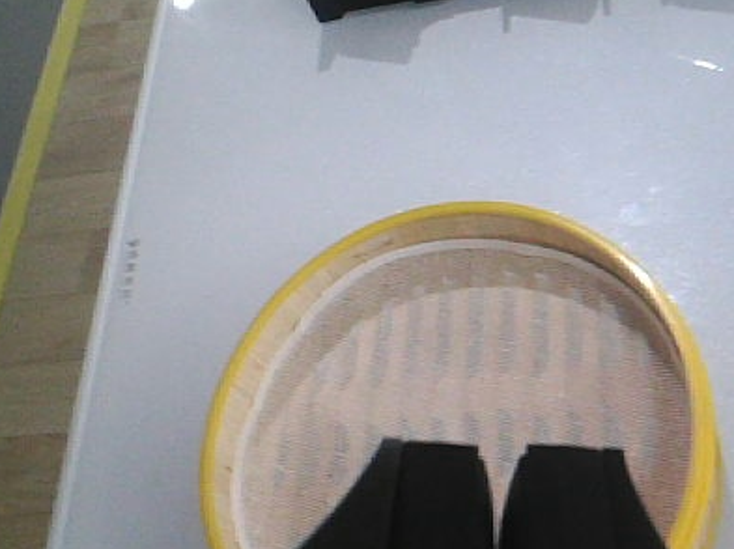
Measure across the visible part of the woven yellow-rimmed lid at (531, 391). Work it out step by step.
Actual span ≈ 22.0 cm
Edges: (213, 403), (708, 385)
Span in the image = √((708 - 213)² + (403 - 385)²) = 495 px
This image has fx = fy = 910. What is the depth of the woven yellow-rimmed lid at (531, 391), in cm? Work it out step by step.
Distance from the camera = focal length × actual span / span in the image = 910 × 22.0 / 495 = 40.4 cm
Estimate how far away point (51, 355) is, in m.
1.677
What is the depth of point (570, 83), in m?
0.534
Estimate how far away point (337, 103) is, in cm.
57.0
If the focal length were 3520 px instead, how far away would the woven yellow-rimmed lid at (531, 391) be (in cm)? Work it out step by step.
Distance from the camera = focal length × actual span / span in the image = 3520 × 22.0 / 495 = 156.4 cm
